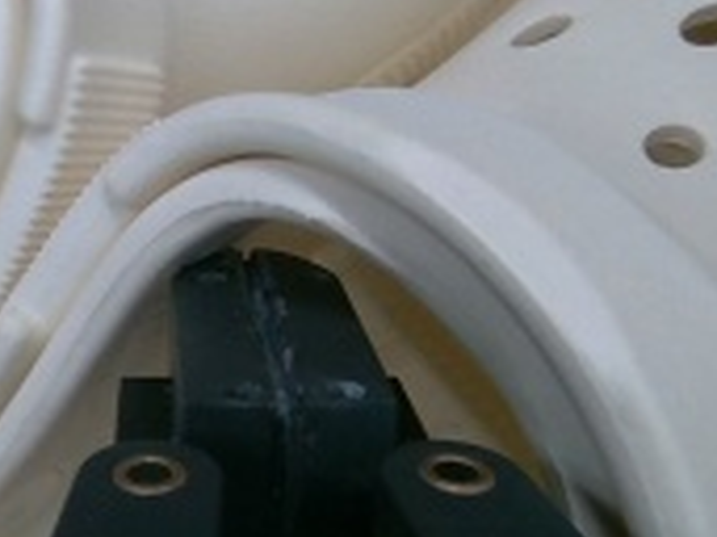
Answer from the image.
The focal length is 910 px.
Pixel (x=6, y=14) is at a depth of 0.107 m.
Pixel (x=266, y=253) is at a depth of 0.105 m.
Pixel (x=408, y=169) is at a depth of 0.077 m.
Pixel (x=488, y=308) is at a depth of 0.077 m.
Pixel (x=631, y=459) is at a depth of 0.071 m.
